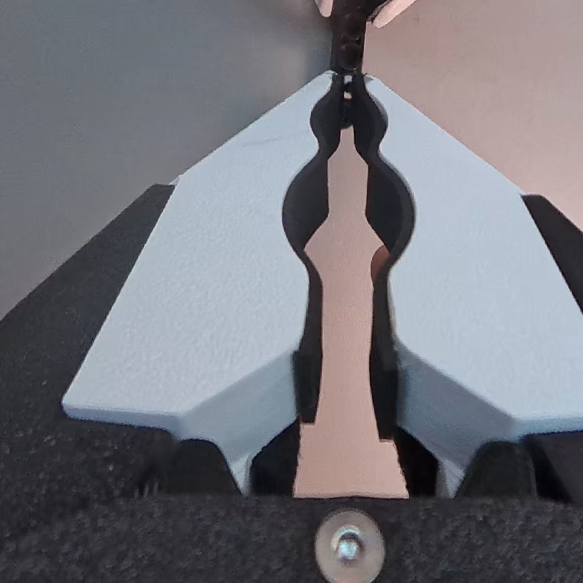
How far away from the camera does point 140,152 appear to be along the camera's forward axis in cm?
15.9

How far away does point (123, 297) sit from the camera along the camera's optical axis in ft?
0.27

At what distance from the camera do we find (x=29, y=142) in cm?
15.5

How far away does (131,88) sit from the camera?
151 millimetres

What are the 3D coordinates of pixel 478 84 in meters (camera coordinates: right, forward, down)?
(0.056, 0.162, -0.062)

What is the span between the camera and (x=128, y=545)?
0.06 m

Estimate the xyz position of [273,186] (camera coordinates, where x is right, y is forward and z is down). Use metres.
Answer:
(-0.003, 0.096, -0.018)

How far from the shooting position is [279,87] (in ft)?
0.51

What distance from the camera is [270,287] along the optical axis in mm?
82

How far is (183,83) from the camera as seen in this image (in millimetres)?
152

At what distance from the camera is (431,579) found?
0.180 ft
